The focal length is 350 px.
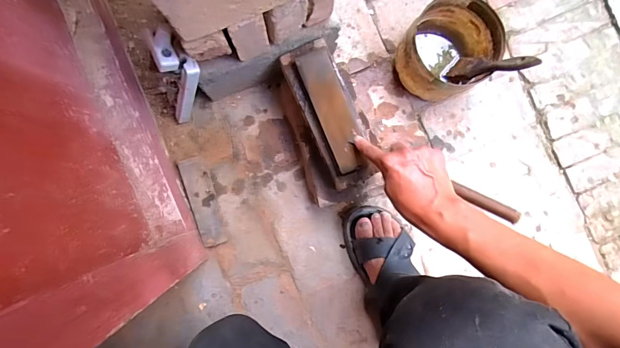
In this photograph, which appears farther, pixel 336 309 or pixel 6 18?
pixel 336 309

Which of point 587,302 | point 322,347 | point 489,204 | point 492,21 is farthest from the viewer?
point 322,347

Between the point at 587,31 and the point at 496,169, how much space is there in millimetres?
343

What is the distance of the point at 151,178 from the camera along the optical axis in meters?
0.598

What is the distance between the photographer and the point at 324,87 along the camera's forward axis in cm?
55.0

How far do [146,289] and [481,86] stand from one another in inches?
26.71

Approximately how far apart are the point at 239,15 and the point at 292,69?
15.0 cm

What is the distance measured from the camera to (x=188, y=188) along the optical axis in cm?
63.8

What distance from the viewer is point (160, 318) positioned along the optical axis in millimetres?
639

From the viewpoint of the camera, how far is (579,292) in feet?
1.021

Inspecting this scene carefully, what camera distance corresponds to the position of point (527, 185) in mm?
695

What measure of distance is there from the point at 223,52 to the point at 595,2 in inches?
30.08

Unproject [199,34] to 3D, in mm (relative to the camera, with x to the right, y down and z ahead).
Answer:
(-136, -173, 434)

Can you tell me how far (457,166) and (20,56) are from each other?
2.347 feet

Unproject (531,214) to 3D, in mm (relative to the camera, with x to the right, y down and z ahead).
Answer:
(438, 80, 696)

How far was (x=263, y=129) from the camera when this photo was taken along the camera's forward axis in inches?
26.18

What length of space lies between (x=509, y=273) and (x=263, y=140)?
1.493ft

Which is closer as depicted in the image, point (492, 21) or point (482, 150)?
point (492, 21)

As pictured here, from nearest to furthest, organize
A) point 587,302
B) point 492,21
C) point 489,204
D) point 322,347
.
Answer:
point 587,302
point 489,204
point 492,21
point 322,347

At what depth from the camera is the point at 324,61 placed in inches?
21.51

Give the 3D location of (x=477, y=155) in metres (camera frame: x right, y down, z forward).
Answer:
(0.330, -0.036, 0.692)

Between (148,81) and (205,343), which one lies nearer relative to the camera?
(205,343)

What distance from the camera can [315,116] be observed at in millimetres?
559
